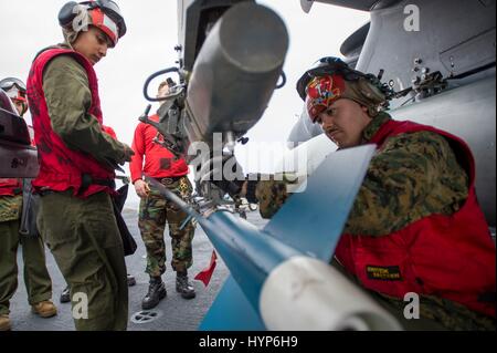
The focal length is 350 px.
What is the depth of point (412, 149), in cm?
109.4
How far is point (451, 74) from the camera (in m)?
1.689
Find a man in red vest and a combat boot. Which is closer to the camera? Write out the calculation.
Man in red vest: pixel (161, 210), depth ≈ 289.5 cm
Combat boot: pixel (154, 293), depth ≈ 260.9 cm
Depths: 260.9 < 289.5
Answer: combat boot
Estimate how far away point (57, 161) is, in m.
1.713
